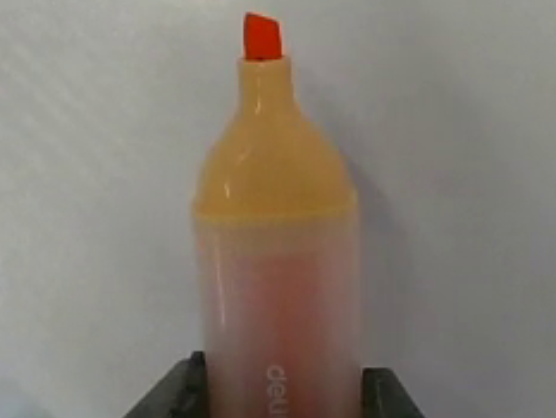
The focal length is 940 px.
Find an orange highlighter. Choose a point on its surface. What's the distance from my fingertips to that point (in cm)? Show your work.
Where the fingertips would meet: at (284, 388), depth ≈ 14.9 cm
Orange highlighter: at (278, 201), depth ≈ 12.9 cm
Forward = object depth - fingertip depth = 12.9 - 14.9 = -2.0 cm
Right of the fingertips ≈ 0.0 cm
Down from the fingertips ≈ -2.8 cm
Distance = √(forward² + right² + down²) = √((-2.0)² + 0.0² + (-2.8)²) = 3.4 cm
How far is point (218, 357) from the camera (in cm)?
14.1
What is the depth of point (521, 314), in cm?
18.4
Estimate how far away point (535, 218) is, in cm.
17.9
